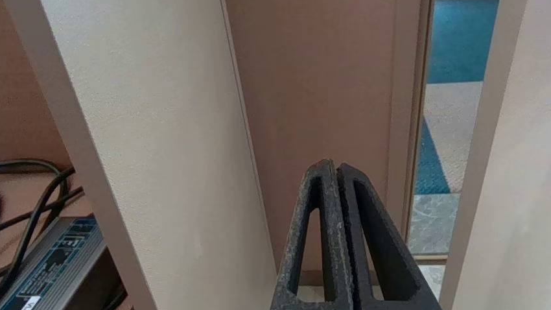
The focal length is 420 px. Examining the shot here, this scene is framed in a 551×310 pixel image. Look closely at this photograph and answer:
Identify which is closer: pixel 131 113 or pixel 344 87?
pixel 131 113

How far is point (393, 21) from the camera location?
0.67m

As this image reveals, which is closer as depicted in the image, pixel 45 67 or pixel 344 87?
pixel 45 67

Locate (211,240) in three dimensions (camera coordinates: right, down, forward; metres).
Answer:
(-0.077, 0.102, 0.494)

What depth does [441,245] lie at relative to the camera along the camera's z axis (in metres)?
1.13

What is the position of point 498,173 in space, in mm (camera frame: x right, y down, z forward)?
(291, 23, 532)

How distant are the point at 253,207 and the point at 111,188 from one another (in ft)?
1.49

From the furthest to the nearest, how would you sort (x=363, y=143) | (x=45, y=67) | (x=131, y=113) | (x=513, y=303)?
(x=363, y=143)
(x=513, y=303)
(x=131, y=113)
(x=45, y=67)

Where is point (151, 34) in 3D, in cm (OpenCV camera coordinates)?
(-11.0, -10.6, 38.3)

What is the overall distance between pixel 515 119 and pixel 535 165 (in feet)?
0.27

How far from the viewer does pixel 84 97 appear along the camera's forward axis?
275 mm

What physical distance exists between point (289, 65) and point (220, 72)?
0.486 feet

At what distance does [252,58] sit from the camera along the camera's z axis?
0.70 m

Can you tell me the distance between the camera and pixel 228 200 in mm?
580

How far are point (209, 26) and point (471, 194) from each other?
1.390 feet

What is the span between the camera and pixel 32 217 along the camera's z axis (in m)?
0.57

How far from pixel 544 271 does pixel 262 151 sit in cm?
52.0

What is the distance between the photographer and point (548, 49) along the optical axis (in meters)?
0.45

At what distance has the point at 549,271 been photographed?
62.6cm

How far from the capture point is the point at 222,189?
557 mm

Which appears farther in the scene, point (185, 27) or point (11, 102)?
point (11, 102)

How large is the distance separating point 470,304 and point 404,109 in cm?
34.6

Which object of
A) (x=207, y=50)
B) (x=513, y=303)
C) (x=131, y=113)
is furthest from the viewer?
(x=513, y=303)
